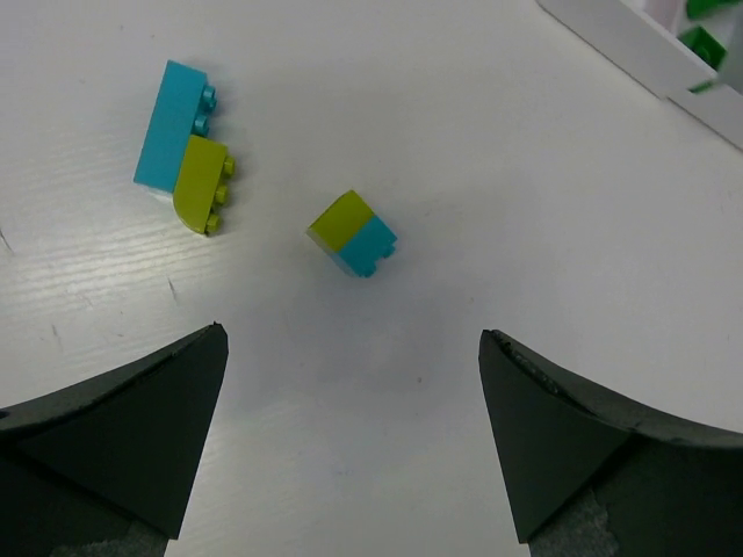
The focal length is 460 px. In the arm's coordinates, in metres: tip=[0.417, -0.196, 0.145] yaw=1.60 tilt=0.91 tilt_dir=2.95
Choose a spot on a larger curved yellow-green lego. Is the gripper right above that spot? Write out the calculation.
Larger curved yellow-green lego: at (200, 192)
Going straight down, the gripper lands at: (304, 308)
Offset right in the picture ~ -0.057 m
Offset up in the picture ~ 0.062 m
Picture right, in the arm's axes = (cos(yaw), sin(yaw)) = (cos(1.60), sin(1.60)) = (-0.029, 1.000)
Picture up, in the arm's axes = (-sin(yaw), cos(yaw)) = (-1.000, -0.029)
Move = offset right * picture right + offset up * picture up = -0.057 * (-0.029, 1.000) + 0.062 * (-1.000, -0.029) = (-0.060, -0.059) m
Goal = tip + move = (0.417, -0.196) + (-0.060, -0.059) = (0.357, -0.255) m
Length of the move = sqrt((-0.060)**2 + (-0.059)**2) = 0.084 m
Lined up (within 0.02 m)? 0.084 >= 0.02, so no
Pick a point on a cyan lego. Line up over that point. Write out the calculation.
Cyan lego: at (187, 98)
Going straight down, the gripper lands at: (304, 308)
Offset right in the picture ~ -0.064 m
Offset up in the picture ~ 0.108 m
Picture right, in the arm's axes = (cos(yaw), sin(yaw)) = (cos(1.60), sin(1.60)) = (-0.029, 1.000)
Picture up, in the arm's axes = (-sin(yaw), cos(yaw)) = (-1.000, -0.029)
Move = offset right * picture right + offset up * picture up = -0.064 * (-0.029, 1.000) + 0.108 * (-1.000, -0.029) = (-0.106, -0.067) m
Goal = tip + move = (0.417, -0.196) + (-0.106, -0.067) = (0.311, -0.263) m
Length of the move = sqrt((-0.106)**2 + (-0.067)**2) = 0.125 m
Lined up before the move (within 0.02 m)? 0.125 >= 0.02, so no
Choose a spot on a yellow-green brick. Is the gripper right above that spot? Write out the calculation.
Yellow-green brick: at (350, 214)
Going straight down, the gripper lands at: (304, 308)
Offset right in the picture ~ 0.021 m
Offset up in the picture ~ 0.053 m
Picture right, in the arm's axes = (cos(yaw), sin(yaw)) = (cos(1.60), sin(1.60)) = (-0.029, 1.000)
Picture up, in the arm's axes = (-sin(yaw), cos(yaw)) = (-1.000, -0.029)
Move = offset right * picture right + offset up * picture up = 0.021 * (-0.029, 1.000) + 0.053 * (-1.000, -0.029) = (-0.054, 0.019) m
Goal = tip + move = (0.417, -0.196) + (-0.054, 0.019) = (0.363, -0.177) m
Length of the move = sqrt((-0.054)**2 + 0.019**2) = 0.057 m
Lined up (within 0.02 m)? 0.057 >= 0.02, so no
